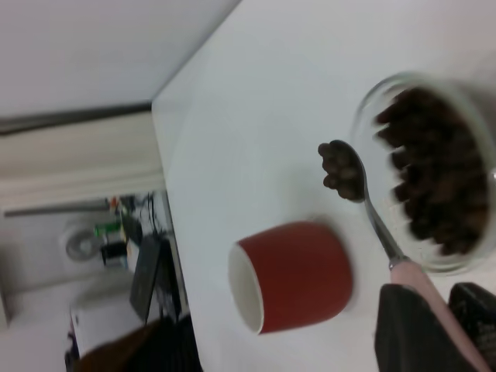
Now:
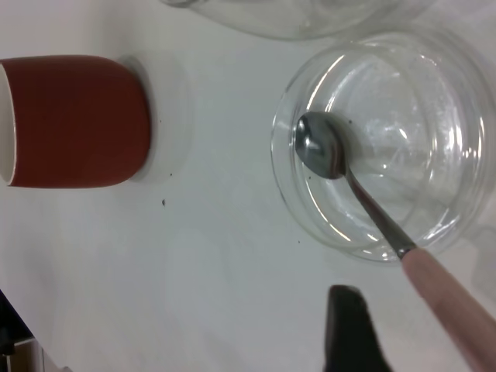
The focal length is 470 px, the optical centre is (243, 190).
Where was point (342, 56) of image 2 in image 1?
out of view
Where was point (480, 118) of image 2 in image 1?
out of view
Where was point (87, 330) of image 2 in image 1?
out of view
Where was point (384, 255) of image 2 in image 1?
out of view
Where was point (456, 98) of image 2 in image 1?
out of view
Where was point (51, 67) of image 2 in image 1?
[273, 244]
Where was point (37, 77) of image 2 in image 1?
[266, 255]
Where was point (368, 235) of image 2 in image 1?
out of view
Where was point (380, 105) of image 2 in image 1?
out of view
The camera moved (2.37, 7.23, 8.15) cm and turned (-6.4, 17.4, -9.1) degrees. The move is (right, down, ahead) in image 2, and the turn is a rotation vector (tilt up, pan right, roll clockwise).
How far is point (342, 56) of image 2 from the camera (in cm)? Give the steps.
Match in image 1: out of view, so can't triangulate
Depth by eye ≈ 19.7 cm
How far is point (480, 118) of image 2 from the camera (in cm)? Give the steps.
Match in image 1: out of view, so can't triangulate
Depth by eye ≈ 15.7 cm
